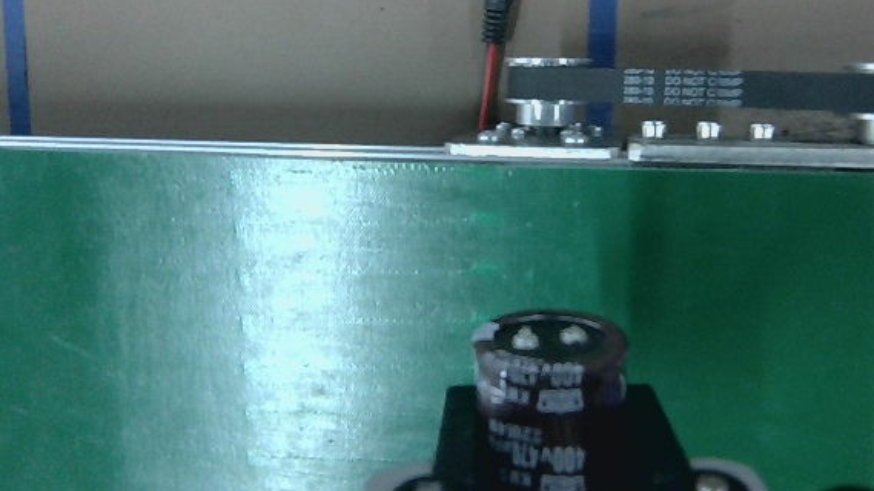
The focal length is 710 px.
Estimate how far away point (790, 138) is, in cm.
18.5
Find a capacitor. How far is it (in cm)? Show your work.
Location: (550, 365)
Edges: (482, 424), (622, 422)
Apparent size = sqrt((622 - 482)^2 + (424 - 422)^2) = 140 px
Actual size ≈ 2.6 cm
Depth = focal length * actual size / apparent size = 710 * 2.6 / 140 = 13.2 cm
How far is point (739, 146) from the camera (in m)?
0.181
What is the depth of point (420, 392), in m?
0.206
